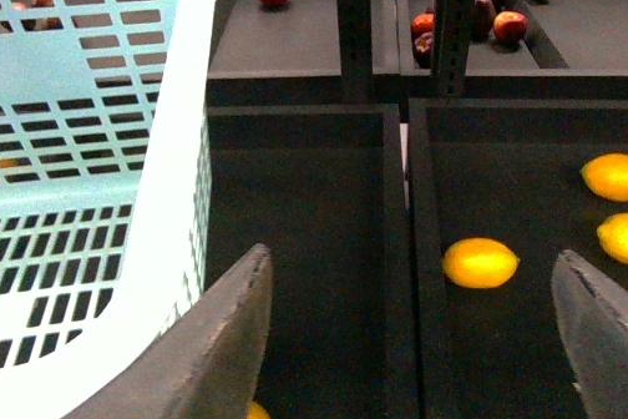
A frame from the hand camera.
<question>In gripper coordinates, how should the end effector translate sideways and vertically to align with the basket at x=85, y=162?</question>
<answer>Move the gripper 23.1 cm to the left and 12.9 cm down.</answer>
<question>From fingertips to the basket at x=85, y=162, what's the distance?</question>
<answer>My estimate: 36.7 cm.</answer>
